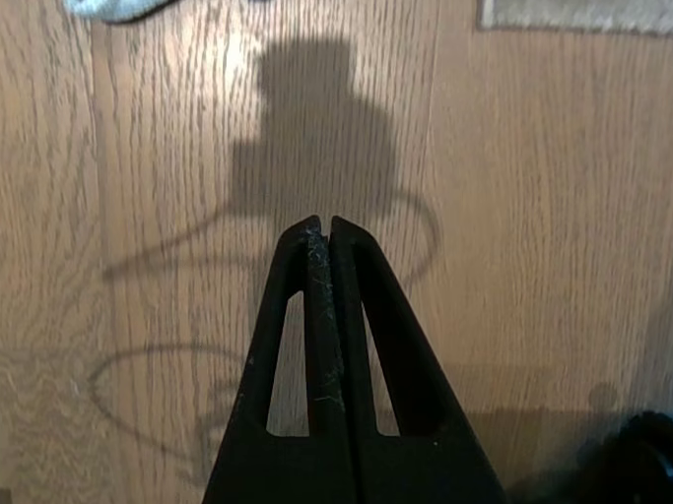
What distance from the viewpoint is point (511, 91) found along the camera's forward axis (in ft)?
1.66

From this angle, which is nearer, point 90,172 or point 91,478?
point 90,172

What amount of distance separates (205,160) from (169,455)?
270 millimetres

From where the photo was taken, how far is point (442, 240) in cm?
53.5

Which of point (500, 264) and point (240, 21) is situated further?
point (500, 264)

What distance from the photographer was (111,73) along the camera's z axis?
0.47 meters

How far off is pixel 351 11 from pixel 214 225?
193 mm

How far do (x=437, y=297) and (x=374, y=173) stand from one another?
119 millimetres

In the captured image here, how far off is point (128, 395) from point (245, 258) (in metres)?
0.16

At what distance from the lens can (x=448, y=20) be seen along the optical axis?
19.20 inches

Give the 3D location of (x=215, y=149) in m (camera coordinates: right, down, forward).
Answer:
(-0.095, -0.080, 0.497)

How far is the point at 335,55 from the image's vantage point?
0.49m

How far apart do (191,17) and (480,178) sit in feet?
0.83

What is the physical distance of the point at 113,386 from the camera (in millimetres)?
543

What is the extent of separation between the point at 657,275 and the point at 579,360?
9.5 cm

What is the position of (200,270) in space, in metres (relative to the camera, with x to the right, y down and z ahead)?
(-0.113, 0.015, 0.522)

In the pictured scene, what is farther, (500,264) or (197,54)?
(500,264)

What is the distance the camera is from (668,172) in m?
0.54

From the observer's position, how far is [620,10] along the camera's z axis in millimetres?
488

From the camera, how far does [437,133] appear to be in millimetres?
511

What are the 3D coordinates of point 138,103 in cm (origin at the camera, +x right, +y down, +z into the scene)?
(-15.2, -11.3, 48.1)
